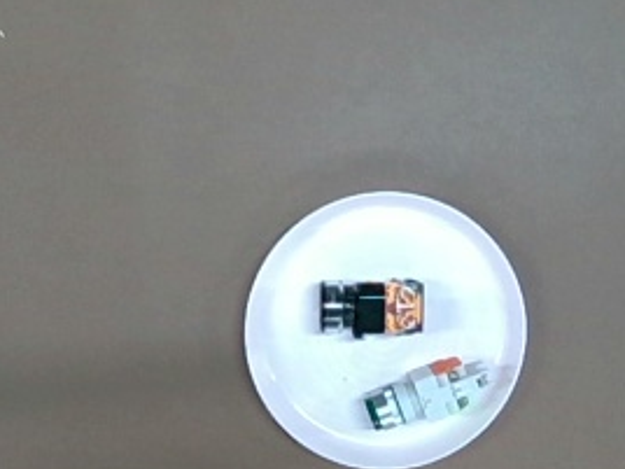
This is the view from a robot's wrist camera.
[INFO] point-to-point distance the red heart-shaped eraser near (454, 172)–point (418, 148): no red heart-shaped eraser in this image
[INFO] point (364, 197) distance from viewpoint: 59.6 cm
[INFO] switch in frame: yes
